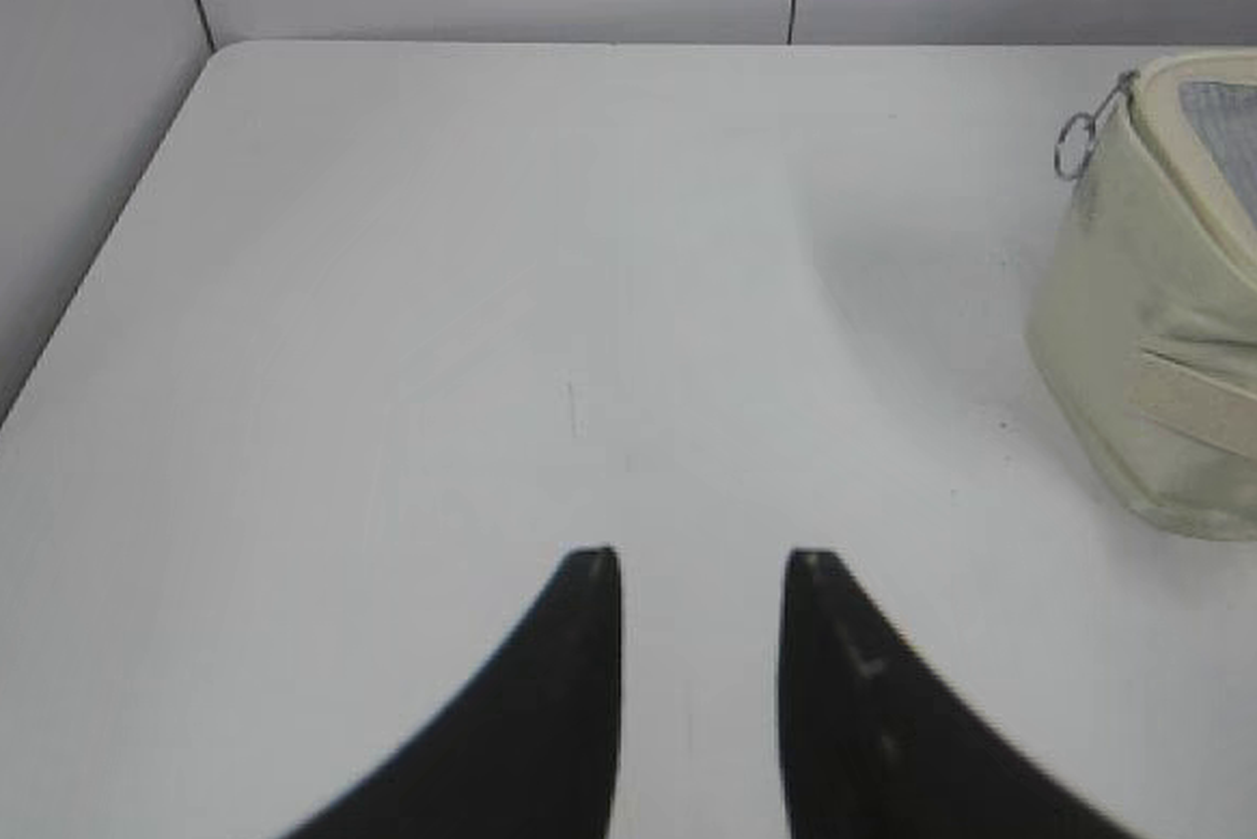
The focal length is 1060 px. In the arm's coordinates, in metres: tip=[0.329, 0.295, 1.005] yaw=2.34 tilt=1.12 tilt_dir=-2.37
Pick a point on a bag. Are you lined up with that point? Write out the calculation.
Bag: at (1193, 391)
Where the gripper would land if it went straight down: below the picture
Gap right in the picture ≈ 0.185 m
Gap up in the picture ≈ 0.195 m
Picture right, in the arm's axes = (cos(yaw), sin(yaw)) = (cos(2.34), sin(2.34)) = (-0.696, 0.718)
Picture up, in the arm's axes = (-sin(yaw), cos(yaw)) = (-0.718, -0.696)
Move = gap right × picture right + gap up × picture up = 0.185 × (-0.696, 0.718) + 0.195 × (-0.718, -0.696) = (-0.269, -0.003) m
New position = tip + move = (0.329, 0.295) + (-0.269, -0.003) = (0.060, 0.292) m
Length of the move = √((-0.269)² + (-0.003)²) = 0.269 m
Lined up (within 0.02 m)? 0.269 ≥ 0.02, so no
